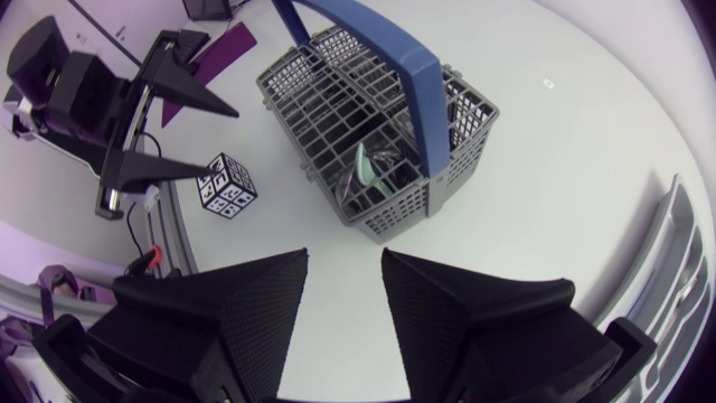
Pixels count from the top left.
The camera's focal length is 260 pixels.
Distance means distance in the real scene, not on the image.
- The spot at (167, 59) to the spot at (236, 252), how far? Roughly is fine.
- About 27 centimetres.
- Find the depth of the spot at (342, 333). Roughly is fine.
- About 25 centimetres.
- Can you tell me which is farther away, the spot at (236, 252) or the spot at (529, 132)?
- The spot at (236, 252).
- Quick one: the spot at (245, 270) nearer the lens than the spot at (197, 211)? Yes or no?
- Yes.
- How much distance lies between the spot at (529, 132) and the spot at (352, 362), point to point? Roughly is fine.
- About 35 centimetres.
